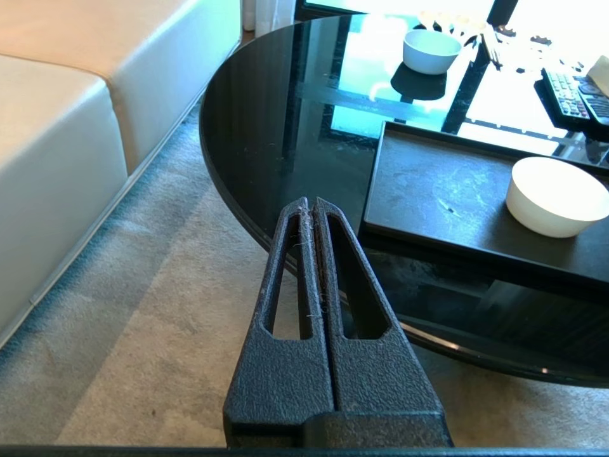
(1) How far does the camera sit from the spot at pixel (462, 265)? Use a full sentence.
Solution: The distance between the lens and the spot at pixel (462, 265) is 0.506 metres.
(2) More than 0.5 metres between the camera and the spot at pixel (422, 74)?
Solution: Yep
(3) What's the depth of the spot at pixel (471, 135) in this frame? Use a full sentence.
Solution: The distance between the lens and the spot at pixel (471, 135) is 0.720 metres.
(4) Say which is more distant from the camera: the spot at pixel (601, 124) or the spot at pixel (14, 18). Use a full sentence.
Solution: Between the spot at pixel (601, 124) and the spot at pixel (14, 18), the greater distance from the camera belongs to the spot at pixel (14, 18).
(5) Guess how far the spot at pixel (44, 355) is from the lens. Use a full sentence.
Solution: The spot at pixel (44, 355) lies at roughly 0.791 metres from the camera.
(6) How far apart are the spot at pixel (422, 74) and the spot at pixel (44, 355) in real space, point to point? Use a full sentence.
Solution: distance from the spot at pixel (422, 74) to the spot at pixel (44, 355) is roughly 0.957 metres
